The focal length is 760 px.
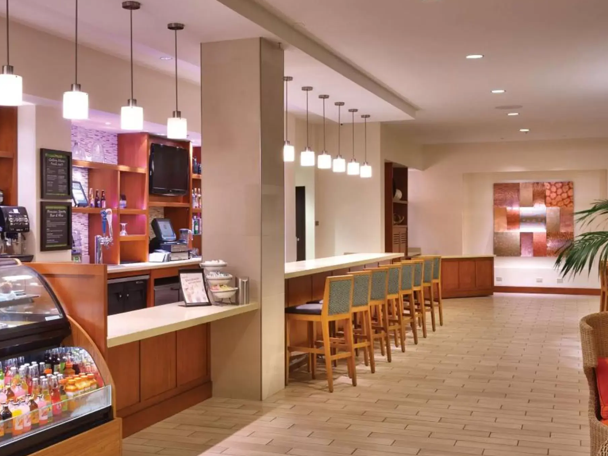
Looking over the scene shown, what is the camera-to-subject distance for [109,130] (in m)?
8.54

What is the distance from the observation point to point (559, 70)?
8.35 meters

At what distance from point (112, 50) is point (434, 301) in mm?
6356

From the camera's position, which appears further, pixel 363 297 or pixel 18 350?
pixel 363 297

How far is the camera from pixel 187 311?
5.35m

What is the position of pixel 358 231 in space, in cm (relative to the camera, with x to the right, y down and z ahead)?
(86, 6, 1218)

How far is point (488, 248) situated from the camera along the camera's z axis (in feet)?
52.9

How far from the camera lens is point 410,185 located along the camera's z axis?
16411 millimetres

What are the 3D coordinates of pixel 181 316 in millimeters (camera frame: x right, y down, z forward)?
(-831, 600, 5071)

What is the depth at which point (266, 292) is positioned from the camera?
241 inches

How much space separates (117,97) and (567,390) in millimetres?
4986

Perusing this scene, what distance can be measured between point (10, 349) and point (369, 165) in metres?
8.74

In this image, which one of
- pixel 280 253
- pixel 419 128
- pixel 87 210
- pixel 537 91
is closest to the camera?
pixel 280 253

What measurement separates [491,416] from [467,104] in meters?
5.99

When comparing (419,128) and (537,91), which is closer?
(537,91)

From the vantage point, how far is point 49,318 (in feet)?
12.3

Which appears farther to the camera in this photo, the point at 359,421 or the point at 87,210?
the point at 87,210

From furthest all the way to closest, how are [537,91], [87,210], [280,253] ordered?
1. [537,91]
2. [87,210]
3. [280,253]

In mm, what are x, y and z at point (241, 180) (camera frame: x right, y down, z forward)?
(-506, -376, 6046)

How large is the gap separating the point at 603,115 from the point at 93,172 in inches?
314

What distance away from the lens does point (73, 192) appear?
25.2 ft

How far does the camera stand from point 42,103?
21.9 feet

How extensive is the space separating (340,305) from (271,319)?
0.69m
